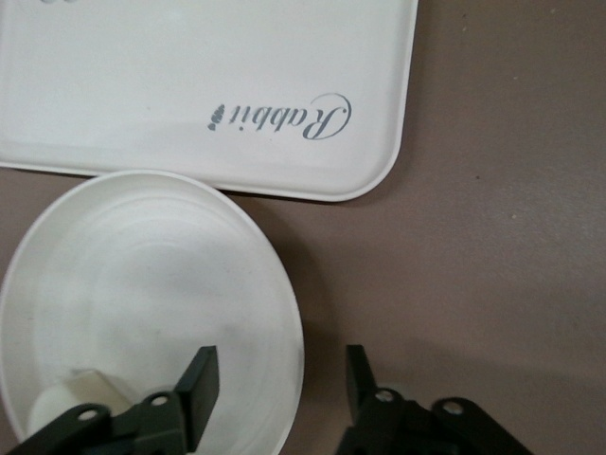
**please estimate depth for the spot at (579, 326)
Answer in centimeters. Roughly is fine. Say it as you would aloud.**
eighteen centimetres

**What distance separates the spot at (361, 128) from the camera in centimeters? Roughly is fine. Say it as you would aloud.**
twenty centimetres

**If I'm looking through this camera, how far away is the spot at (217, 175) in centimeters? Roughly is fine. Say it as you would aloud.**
twenty-two centimetres

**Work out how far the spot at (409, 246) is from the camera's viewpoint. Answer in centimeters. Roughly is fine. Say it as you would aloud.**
twenty centimetres

